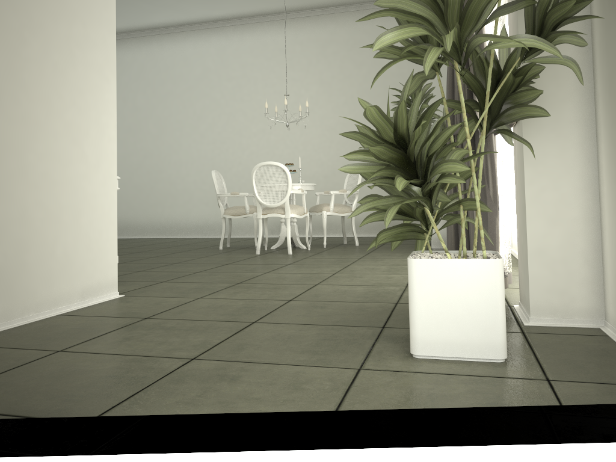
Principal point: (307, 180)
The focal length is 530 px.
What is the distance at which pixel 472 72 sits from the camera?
2759 mm

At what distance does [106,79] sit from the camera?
3.35m

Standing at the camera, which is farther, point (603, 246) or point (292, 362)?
point (603, 246)

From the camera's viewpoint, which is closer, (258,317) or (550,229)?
(550,229)

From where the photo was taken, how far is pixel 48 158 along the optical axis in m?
2.85

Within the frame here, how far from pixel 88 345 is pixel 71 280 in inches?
36.3

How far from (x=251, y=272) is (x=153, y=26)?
7.09m

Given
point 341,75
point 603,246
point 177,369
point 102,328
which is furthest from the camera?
point 341,75

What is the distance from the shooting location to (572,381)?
1.61 meters

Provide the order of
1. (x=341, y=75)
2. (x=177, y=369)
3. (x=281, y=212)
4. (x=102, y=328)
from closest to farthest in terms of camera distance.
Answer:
(x=177, y=369) → (x=102, y=328) → (x=281, y=212) → (x=341, y=75)

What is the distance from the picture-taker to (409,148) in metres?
1.78

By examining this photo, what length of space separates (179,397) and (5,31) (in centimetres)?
205

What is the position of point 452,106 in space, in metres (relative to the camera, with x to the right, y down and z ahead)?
(0.62, -0.32, 2.27)

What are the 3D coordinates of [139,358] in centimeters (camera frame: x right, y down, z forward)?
(-62, 66, 197)

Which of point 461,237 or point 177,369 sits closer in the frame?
point 177,369

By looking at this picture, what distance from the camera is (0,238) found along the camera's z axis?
253 cm

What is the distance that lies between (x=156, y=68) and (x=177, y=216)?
287 cm

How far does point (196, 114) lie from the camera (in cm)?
993

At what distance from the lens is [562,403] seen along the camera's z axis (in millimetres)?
1438

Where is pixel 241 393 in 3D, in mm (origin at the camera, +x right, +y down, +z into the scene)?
(-197, 631, 1574)

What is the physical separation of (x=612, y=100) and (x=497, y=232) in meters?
0.97

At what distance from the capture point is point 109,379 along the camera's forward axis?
1737mm

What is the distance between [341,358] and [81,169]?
200cm
